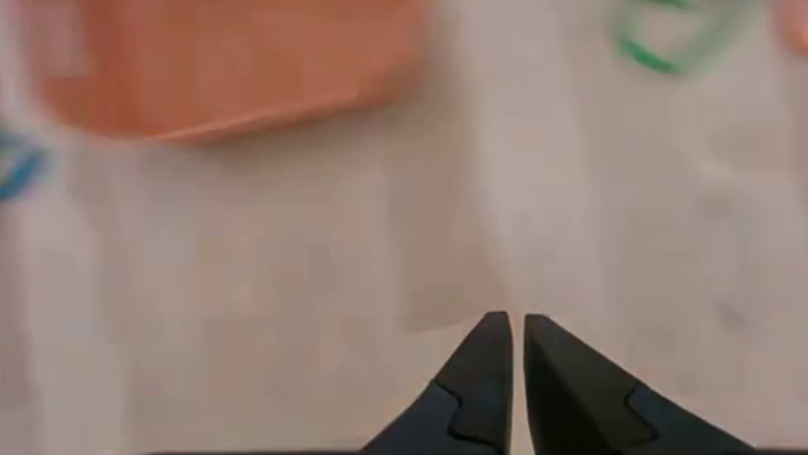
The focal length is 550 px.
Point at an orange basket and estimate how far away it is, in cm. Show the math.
Pixel: (205, 40)
Edges: (29, 42), (418, 42)
Span in the image = 418 - 29 = 389 px
Actual span ~ 16.8 cm
Distance = focal length * actual span / span in the image = 550 * 16.8 / 389 = 23.8 cm
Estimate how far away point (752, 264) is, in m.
0.242
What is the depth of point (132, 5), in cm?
25.8
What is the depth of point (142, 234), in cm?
26.2
